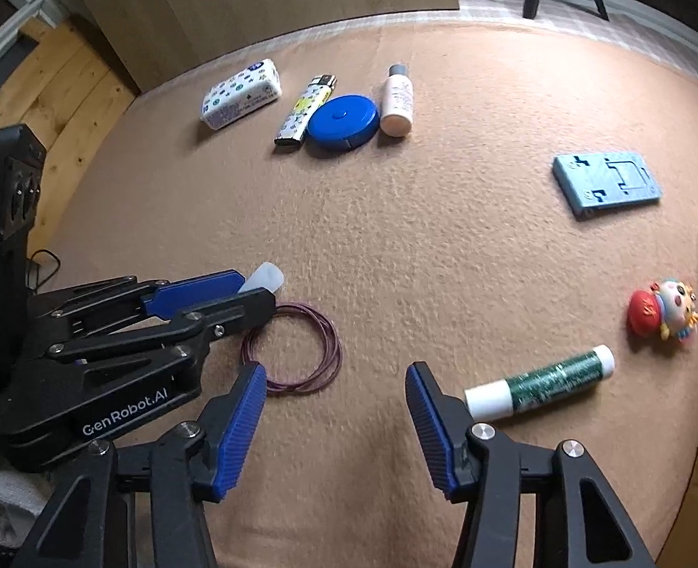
Find the depth of the glue stick located at (544, 380). Measure in cm. Answer in a sentence. -> Looking through the camera, the glue stick located at (544, 380) is about 10.9 cm away.
Find the depth of the surface at (307, 191). Measure in cm. Answer in a sentence. -> Looking through the camera, the surface at (307, 191) is about 19.8 cm away.
Find the depth of the surface at (431, 493). Measure in cm. Answer in a sentence. -> Looking through the camera, the surface at (431, 493) is about 11.7 cm away.
Find the depth of the surface at (425, 62). Measure in cm. Answer in a sentence. -> Looking through the camera, the surface at (425, 62) is about 21.5 cm away.
Find the depth of the surface at (313, 465). Measure in cm. Answer in a sentence. -> Looking through the camera, the surface at (313, 465) is about 13.7 cm away.
Find the depth of the surface at (290, 473). Measure in cm. Answer in a sentence. -> Looking through the camera, the surface at (290, 473) is about 13.8 cm away.
As seen in the photo, which lies farther from the camera: the surface at (238, 29) or the surface at (236, 194)? Answer in a sentence. -> Comparing the surface at (236, 194) and the surface at (238, 29), the more distant object is the surface at (238, 29).
